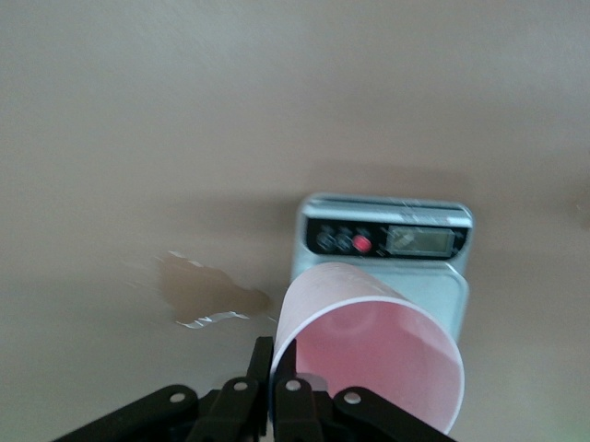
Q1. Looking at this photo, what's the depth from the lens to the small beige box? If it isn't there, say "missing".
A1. missing

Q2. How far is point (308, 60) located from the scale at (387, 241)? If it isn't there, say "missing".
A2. 15.6 cm

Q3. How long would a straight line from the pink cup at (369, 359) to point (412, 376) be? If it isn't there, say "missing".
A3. 3.4 cm

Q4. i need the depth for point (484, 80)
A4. 28.4 cm

